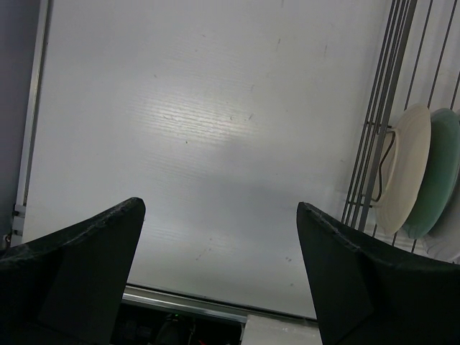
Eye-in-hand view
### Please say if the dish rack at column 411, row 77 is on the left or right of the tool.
To reach the dish rack at column 411, row 77, the hand has to go right.

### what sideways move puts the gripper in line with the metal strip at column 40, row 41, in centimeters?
The side-to-side move that centers the gripper on the metal strip at column 40, row 41 is 25.3cm left.

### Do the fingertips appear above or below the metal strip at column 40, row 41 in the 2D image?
The fingertips appear below the metal strip at column 40, row 41 in the 2D image.

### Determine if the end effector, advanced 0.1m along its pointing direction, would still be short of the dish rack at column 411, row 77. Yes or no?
yes

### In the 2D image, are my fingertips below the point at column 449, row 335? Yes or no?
No.

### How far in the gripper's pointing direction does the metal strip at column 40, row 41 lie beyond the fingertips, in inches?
Counting only the direction the gripper points, the metal strip at column 40, row 41 is ahead of the jaw tips by 11.7in.

